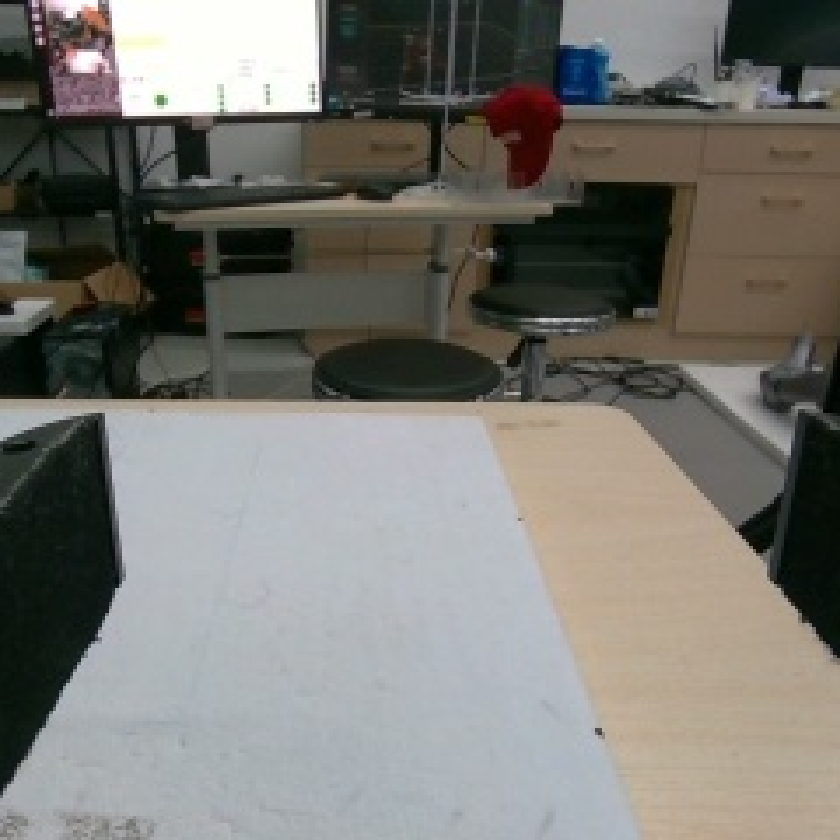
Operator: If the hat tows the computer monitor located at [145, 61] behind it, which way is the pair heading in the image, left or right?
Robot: right
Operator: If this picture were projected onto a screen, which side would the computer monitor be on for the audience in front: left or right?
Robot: left
